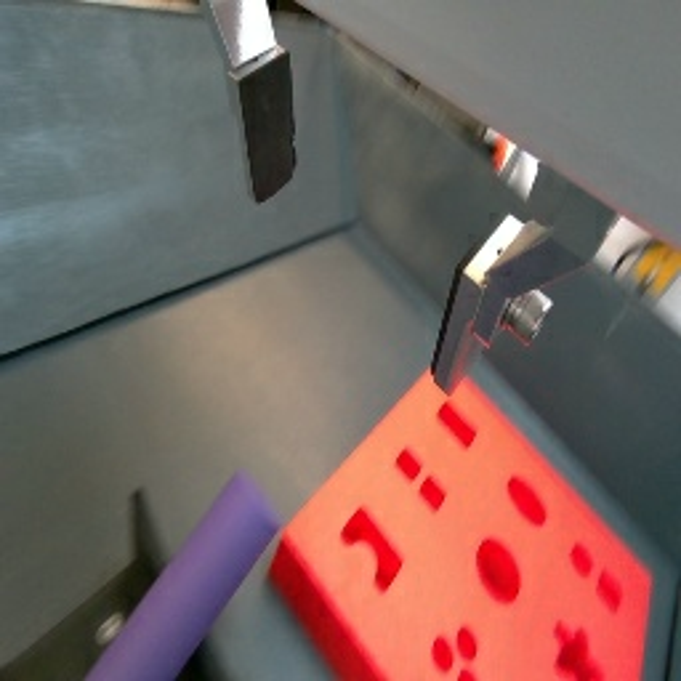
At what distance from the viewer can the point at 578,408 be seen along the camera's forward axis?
472mm

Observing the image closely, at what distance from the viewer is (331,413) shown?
406 millimetres

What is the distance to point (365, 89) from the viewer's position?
571 mm

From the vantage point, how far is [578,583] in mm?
326

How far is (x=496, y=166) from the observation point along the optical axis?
49.9 cm

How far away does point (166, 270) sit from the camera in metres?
0.410

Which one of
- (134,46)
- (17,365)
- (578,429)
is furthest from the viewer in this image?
(578,429)

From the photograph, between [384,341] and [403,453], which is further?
[384,341]

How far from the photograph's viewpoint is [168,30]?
423 mm

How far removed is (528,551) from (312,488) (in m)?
0.177

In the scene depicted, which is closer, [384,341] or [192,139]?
[192,139]

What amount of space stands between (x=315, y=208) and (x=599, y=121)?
0.501m

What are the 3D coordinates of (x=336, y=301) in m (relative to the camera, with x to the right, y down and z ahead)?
(0.004, -0.035, 0.500)

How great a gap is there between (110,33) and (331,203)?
0.289 meters

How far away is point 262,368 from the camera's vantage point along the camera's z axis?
0.408m

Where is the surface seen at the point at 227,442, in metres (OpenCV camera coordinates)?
(-0.089, 0.065, 0.352)

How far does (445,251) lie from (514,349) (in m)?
0.126

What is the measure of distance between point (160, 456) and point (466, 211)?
1.328ft

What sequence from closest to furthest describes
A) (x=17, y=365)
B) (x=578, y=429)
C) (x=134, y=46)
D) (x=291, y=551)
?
(x=291, y=551)
(x=17, y=365)
(x=134, y=46)
(x=578, y=429)

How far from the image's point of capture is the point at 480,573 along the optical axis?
13.10 inches

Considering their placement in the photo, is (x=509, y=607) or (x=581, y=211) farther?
(x=509, y=607)

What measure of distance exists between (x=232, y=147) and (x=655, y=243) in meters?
0.477

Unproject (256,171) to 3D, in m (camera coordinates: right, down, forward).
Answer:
(-0.029, -0.048, 0.158)
